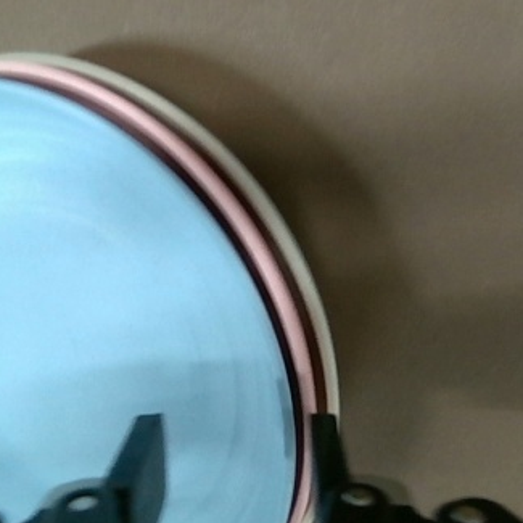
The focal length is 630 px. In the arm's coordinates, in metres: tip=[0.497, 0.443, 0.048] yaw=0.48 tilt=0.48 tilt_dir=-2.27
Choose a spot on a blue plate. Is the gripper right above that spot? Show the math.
Blue plate: at (8, 284)
Spot straight below the gripper: (266, 410)
Gap right in the picture ≈ -0.098 m
Gap up in the picture ≈ 0.023 m
Picture right, in the arm's axes = (cos(yaw), sin(yaw)) = (cos(0.48), sin(0.48)) = (0.887, 0.462)
Picture up, in the arm's axes = (-sin(yaw), cos(yaw)) = (-0.462, 0.887)
Move = gap right · picture right + gap up · picture up = -0.098 · (0.887, 0.462) + 0.023 · (-0.462, 0.887) = (-0.098, -0.025) m
Goal = tip + move = (0.497, 0.443) + (-0.098, -0.025) = (0.399, 0.418) m
Distance to move = √((-0.098)² + (-0.025)²) = 0.101 m
Lined up (within 0.02 m)? 0.101 ≥ 0.02, so no
